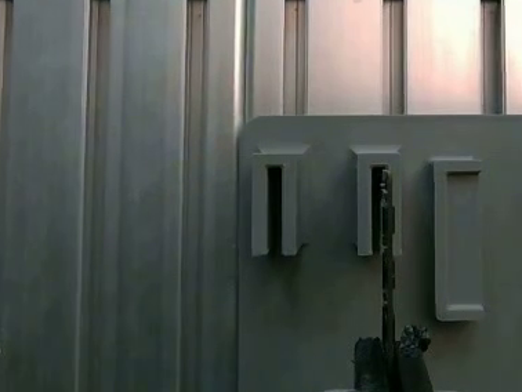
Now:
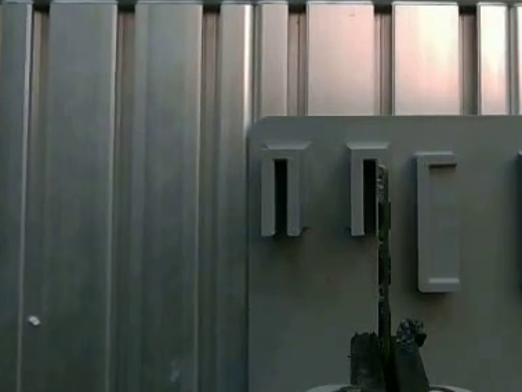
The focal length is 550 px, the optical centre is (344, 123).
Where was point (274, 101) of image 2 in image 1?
[268, 99]
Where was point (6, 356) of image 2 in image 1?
out of view
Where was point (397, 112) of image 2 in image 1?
[409, 111]
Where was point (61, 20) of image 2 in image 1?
[26, 6]
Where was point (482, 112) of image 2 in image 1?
[507, 111]
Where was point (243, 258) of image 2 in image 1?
[233, 279]
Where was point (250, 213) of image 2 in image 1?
[241, 227]
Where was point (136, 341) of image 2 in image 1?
[109, 374]
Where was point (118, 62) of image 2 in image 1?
[91, 55]
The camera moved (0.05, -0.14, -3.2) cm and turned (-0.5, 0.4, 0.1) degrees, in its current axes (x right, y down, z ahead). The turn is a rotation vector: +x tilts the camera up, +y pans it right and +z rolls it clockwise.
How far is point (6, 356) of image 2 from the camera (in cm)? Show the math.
Same point in image 1: out of view, so can't triangulate
Estimated depth: about 24.2 cm
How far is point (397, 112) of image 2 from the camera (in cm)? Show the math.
Same point in image 1: (409, 111)
Lens distortion: small
Corrected for the turn = (409, 111) rotated by (0.5, -0.4, -0.1) degrees = (405, 106)
Shift in x = 405 - 397 = 8 px, too small to triangulate
Estimated depth: about 25.0 cm
